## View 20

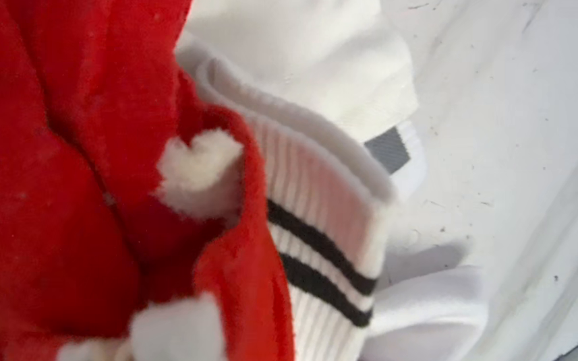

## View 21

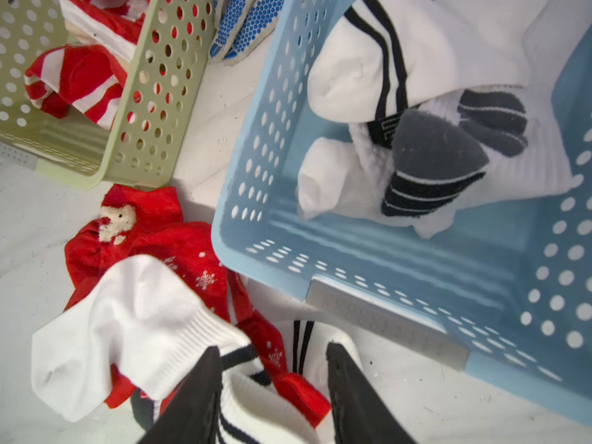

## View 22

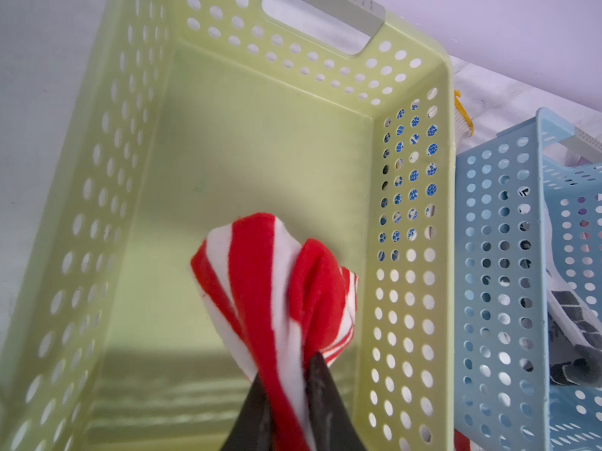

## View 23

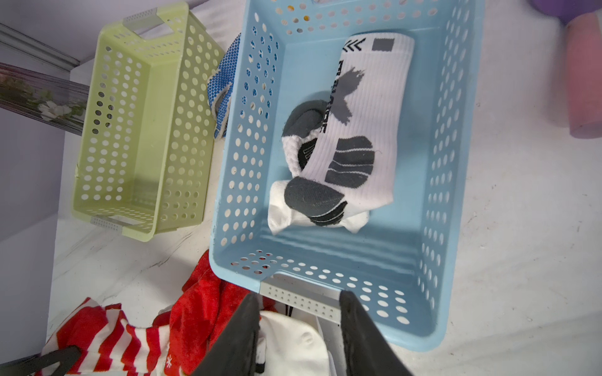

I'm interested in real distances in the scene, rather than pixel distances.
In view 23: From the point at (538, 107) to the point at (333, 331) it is 296 mm.
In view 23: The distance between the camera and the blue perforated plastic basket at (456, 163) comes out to 149 mm.
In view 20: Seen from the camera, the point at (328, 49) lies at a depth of 155 mm.
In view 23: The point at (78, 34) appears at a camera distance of 491 mm.
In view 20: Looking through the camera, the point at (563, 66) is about 268 mm away.
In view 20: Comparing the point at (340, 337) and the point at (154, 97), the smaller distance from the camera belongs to the point at (154, 97).
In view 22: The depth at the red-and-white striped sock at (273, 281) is 82 mm.
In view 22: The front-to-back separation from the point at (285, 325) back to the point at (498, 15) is 227 mm.
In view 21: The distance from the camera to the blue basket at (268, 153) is 183 mm.
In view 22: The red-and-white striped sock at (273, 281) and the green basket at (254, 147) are 148 mm apart.
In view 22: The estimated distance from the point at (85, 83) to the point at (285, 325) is 118 mm.
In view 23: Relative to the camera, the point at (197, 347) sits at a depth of 212 mm.
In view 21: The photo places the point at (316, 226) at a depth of 219 mm.
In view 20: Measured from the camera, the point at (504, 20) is 246 mm away.
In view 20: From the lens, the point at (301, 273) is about 139 mm away.
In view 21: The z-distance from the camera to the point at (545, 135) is 161 mm.
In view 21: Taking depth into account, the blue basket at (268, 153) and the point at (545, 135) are 168 mm apart.
